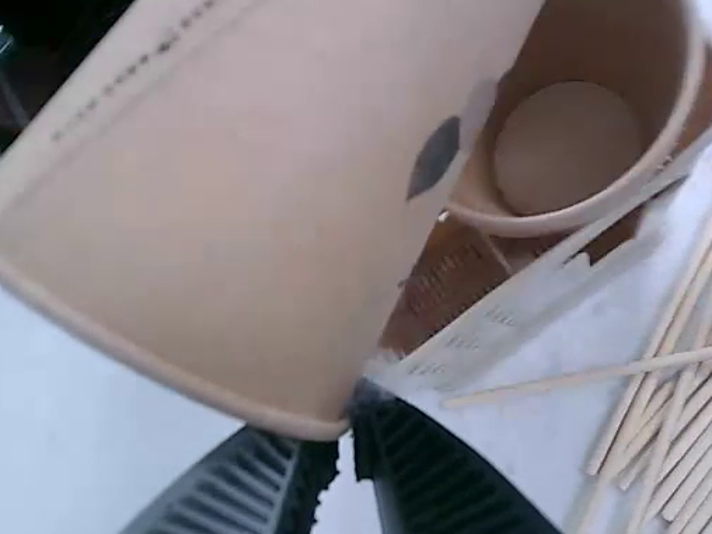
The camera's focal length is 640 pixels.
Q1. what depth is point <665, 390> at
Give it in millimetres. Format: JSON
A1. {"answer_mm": 276}

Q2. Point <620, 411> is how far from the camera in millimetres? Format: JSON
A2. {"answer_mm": 280}

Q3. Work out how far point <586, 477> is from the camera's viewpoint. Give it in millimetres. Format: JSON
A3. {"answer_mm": 286}

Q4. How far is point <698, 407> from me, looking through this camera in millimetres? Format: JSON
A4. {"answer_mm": 270}

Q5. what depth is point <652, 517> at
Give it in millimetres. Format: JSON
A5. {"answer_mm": 272}

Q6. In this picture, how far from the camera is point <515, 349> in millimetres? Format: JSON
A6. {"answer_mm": 298}

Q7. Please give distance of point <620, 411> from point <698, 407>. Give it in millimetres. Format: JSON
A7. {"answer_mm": 31}

